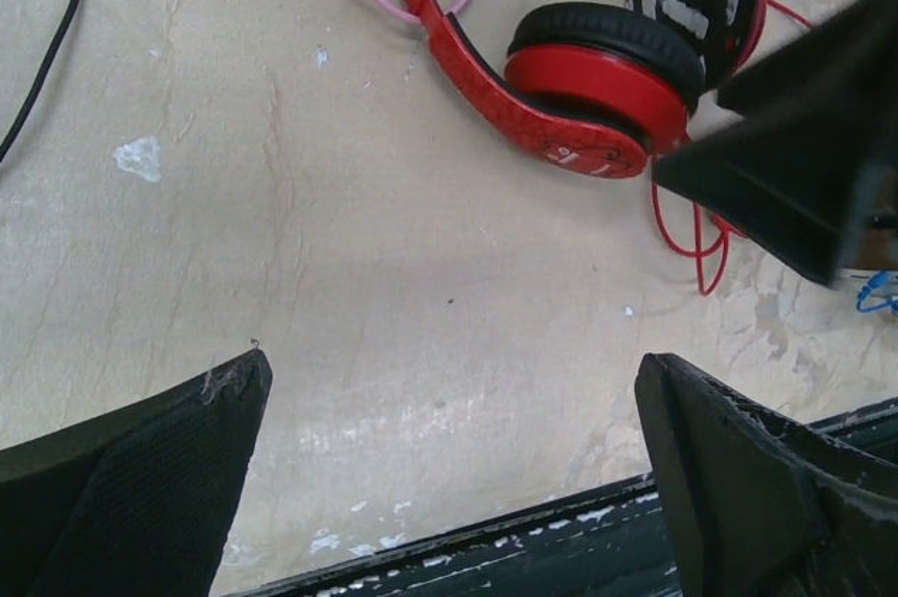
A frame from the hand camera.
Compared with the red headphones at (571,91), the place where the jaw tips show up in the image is lower.
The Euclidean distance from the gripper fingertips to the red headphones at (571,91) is 146 mm.
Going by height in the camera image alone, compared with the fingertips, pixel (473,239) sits higher.
